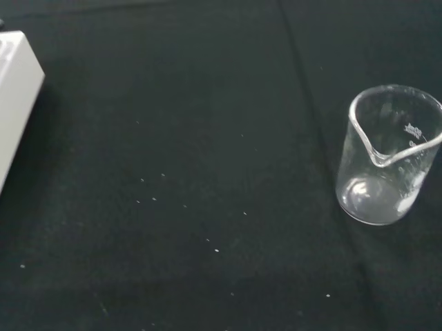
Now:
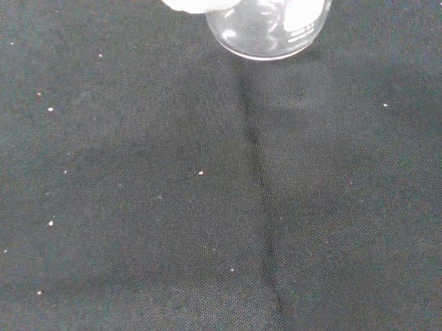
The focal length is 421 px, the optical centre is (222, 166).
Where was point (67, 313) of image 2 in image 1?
out of view
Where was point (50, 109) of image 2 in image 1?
[216, 250]
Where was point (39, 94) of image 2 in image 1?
[207, 239]
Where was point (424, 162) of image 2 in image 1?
out of view
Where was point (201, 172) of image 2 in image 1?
[328, 295]
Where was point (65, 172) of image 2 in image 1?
[232, 294]
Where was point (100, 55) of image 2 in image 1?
[245, 213]
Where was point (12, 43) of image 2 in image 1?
[185, 205]
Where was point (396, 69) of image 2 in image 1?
out of view
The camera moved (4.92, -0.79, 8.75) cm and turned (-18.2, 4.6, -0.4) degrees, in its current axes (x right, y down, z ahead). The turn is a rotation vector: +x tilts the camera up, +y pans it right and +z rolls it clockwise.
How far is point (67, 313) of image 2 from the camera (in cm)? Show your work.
Same point in image 1: out of view, so can't triangulate
Depth ~ 15.3 cm
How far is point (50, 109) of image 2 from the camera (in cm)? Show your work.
Same point in image 1: (216, 250)
Lens distortion: small
With the camera's turn undone = (216, 250) rotated by (18.2, -4.6, 0.4) degrees = (182, 115)
Parallax in x = 182 - 50 = 132 px
Pixels from centre = 182 - 222 = -40 px
Depth = (focal length * move right - pixels from centre * move ahead) / parallax = (421 * 4.92 - (-40) * 8.75) / 132 = (2071.32 - (-350)) / 132 = 2421.32 / 132 = 18.3 cm
